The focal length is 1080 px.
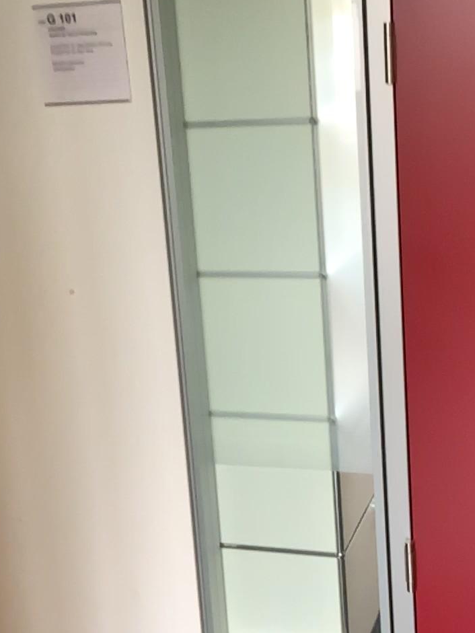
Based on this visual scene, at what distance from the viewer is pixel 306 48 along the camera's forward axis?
90.4 inches

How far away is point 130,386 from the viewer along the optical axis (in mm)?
2536

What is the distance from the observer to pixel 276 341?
8.26 feet

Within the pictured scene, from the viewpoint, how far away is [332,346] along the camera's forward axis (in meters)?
2.43

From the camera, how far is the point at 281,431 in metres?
2.57

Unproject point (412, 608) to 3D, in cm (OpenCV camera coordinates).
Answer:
(40, 66, 245)

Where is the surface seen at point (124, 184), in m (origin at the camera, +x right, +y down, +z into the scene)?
(-0.25, -0.29, 2.40)

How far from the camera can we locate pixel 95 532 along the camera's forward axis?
2693 millimetres

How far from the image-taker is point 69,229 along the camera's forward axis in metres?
2.48

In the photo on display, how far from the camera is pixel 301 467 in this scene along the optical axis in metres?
2.58

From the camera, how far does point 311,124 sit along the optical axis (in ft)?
7.65

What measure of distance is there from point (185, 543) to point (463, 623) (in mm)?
682

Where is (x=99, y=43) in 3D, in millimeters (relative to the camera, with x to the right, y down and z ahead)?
(-297, -591, 2333)
